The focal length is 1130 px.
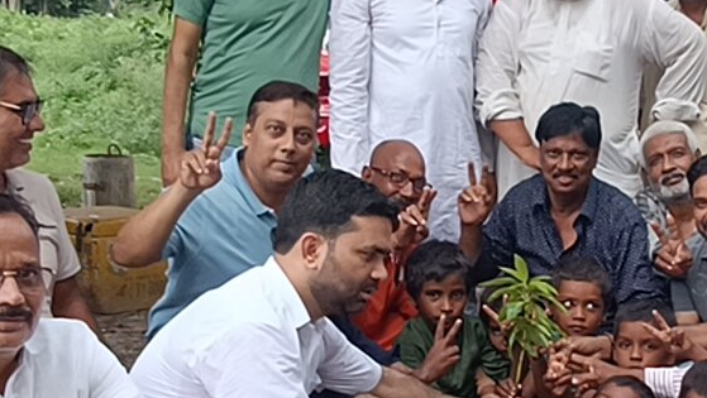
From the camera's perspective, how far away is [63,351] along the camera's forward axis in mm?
2795

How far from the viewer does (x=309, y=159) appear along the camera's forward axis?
3.90m

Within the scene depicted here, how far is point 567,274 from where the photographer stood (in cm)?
390

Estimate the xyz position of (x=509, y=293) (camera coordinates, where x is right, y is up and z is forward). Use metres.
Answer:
(0.52, -0.32, 3.77)

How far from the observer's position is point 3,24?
70.7ft

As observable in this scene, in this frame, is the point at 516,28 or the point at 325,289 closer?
the point at 325,289

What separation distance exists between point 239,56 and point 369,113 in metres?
0.55

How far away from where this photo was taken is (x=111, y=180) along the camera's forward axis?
26.2 feet

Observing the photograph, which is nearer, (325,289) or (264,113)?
(325,289)

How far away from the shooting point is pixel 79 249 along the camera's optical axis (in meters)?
6.65

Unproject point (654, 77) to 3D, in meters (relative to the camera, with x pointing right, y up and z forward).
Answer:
(1.27, 0.52, 4.71)

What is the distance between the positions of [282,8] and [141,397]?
6.96 ft

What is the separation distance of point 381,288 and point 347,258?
115cm

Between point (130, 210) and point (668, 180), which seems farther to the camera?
point (130, 210)

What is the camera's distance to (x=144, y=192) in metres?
11.7

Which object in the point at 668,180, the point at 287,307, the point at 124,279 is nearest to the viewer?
the point at 287,307

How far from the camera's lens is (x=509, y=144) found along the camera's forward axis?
178 inches

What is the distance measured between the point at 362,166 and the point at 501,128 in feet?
1.91

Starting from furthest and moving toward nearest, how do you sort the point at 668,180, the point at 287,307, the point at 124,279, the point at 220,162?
the point at 124,279
the point at 668,180
the point at 220,162
the point at 287,307

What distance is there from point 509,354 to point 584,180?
0.71 m

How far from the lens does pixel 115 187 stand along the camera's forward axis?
26.3 feet

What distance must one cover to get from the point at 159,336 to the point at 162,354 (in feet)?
0.24

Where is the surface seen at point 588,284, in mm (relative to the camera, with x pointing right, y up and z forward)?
(816, -297, 3852)
